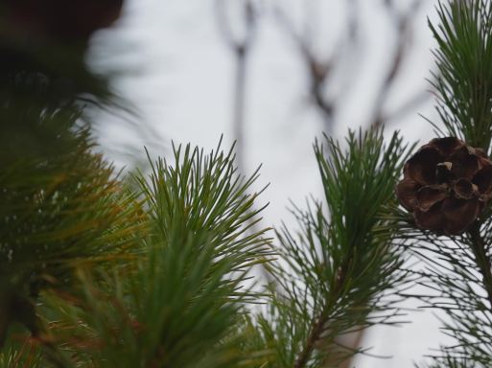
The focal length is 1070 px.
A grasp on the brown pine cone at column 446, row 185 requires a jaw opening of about 4.6 cm.
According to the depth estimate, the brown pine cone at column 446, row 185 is 51.5 cm from the camera.
